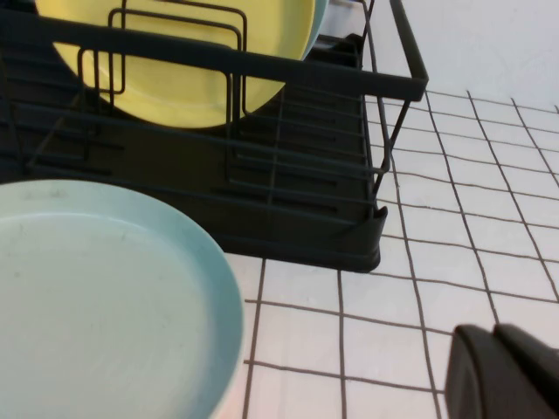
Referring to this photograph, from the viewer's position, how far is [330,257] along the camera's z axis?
1.152ft

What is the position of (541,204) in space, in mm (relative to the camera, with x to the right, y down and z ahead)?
(230, -9, 457)

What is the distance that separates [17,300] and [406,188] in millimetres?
303

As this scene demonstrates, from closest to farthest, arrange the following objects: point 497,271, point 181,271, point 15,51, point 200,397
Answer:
point 200,397, point 181,271, point 497,271, point 15,51

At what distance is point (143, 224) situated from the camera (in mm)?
327

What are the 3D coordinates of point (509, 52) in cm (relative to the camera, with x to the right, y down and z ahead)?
(25.7, -17.7, 57.7)

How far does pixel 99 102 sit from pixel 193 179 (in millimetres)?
106

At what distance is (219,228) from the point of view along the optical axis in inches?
13.65

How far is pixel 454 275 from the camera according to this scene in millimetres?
373

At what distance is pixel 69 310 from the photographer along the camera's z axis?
288 mm

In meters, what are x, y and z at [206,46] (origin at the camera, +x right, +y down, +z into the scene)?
(-0.033, -0.084, 0.263)

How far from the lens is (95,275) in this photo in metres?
0.306

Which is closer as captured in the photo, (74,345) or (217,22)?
(74,345)

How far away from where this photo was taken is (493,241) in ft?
1.345

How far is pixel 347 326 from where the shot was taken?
320mm

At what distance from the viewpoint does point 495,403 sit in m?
0.082

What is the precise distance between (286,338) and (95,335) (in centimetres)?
10.5

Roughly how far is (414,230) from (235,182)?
0.465 ft

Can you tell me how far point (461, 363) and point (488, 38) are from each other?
0.547 meters

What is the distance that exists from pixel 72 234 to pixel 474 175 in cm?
34.2

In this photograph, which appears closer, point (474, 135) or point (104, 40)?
point (104, 40)

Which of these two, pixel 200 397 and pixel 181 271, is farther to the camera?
pixel 181 271

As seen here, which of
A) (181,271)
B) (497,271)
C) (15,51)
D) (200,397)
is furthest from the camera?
(15,51)
